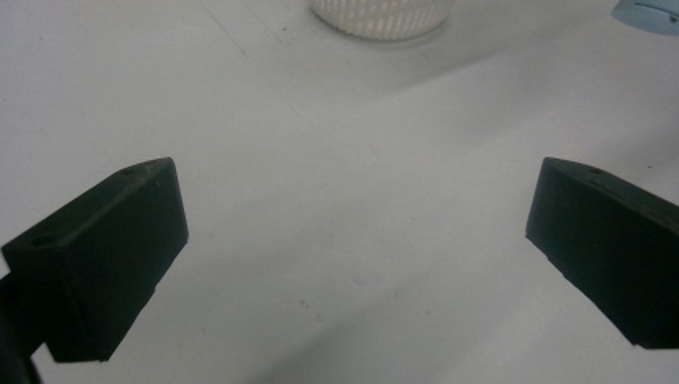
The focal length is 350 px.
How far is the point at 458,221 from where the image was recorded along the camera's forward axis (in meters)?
0.186

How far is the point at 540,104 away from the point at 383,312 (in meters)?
0.200

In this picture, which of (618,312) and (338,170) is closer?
(618,312)

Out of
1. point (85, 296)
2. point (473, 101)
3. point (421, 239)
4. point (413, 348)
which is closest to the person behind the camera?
point (85, 296)

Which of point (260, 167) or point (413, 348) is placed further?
point (260, 167)

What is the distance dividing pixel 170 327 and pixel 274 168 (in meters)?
0.091

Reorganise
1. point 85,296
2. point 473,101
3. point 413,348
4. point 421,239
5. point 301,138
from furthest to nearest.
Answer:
point 473,101
point 301,138
point 421,239
point 413,348
point 85,296

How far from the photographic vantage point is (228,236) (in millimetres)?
165

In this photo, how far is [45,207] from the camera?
0.161 meters

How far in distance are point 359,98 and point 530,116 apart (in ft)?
0.404

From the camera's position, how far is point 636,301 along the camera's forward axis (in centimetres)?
6.4

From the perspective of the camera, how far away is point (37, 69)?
21.0 centimetres

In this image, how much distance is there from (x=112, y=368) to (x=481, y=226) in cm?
17.8

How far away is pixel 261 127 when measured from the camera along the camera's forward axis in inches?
8.12

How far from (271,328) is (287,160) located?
3.55 inches

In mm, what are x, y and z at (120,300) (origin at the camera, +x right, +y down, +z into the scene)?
(-40, 20, 64)

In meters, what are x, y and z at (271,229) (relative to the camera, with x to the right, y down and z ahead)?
(-0.033, 0.019, 0.170)

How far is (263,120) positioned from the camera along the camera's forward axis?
209 millimetres

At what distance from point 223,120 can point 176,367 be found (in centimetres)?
13.2

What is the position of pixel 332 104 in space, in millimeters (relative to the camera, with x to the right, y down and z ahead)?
(-4, -56, 224)

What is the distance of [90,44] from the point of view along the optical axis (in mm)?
229

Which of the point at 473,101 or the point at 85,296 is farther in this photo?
the point at 473,101

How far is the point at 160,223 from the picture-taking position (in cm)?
7.7
